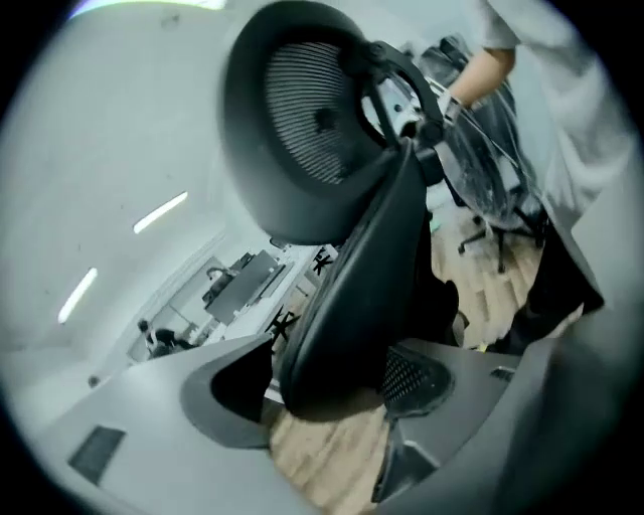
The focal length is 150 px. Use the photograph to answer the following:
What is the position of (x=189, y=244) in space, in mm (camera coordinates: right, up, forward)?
(-3410, 376, 3215)

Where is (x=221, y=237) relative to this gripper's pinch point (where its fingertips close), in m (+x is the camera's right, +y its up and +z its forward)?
(-2.782, 0.655, 3.679)

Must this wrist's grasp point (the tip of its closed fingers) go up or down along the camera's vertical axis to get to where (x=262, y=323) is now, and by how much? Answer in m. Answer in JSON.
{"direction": "down", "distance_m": 0.332}

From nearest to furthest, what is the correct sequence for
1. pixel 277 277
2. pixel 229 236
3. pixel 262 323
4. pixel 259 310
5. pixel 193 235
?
pixel 262 323, pixel 259 310, pixel 277 277, pixel 193 235, pixel 229 236

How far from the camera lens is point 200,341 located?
2.661 metres

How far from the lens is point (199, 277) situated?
351.9 centimetres

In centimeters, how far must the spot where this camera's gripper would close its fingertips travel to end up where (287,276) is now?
104.9

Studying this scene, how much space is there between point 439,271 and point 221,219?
4.916 m

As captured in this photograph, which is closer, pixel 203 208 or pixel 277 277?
pixel 277 277

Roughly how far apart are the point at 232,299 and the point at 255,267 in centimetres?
38.4

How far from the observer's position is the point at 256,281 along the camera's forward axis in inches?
56.79

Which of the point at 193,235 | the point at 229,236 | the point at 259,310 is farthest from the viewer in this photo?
the point at 229,236

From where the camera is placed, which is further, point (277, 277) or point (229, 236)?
point (229, 236)

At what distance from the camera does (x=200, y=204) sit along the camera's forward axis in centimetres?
344.6

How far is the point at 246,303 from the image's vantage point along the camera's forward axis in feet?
4.342

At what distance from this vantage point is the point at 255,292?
1.407 metres

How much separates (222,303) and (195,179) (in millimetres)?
3634

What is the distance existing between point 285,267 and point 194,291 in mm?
3814

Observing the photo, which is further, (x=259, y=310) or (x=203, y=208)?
(x=203, y=208)

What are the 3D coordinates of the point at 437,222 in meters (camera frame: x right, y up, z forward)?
(1.317, 0.418, 1.466)

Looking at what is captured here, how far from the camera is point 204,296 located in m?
2.833

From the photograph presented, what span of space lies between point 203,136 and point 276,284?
3.337 meters

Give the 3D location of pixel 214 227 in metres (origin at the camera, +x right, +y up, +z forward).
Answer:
(-2.989, 0.889, 3.724)

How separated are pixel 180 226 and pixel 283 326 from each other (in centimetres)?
378.4

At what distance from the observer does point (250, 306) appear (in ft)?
3.984

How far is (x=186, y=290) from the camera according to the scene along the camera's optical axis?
3.221 m
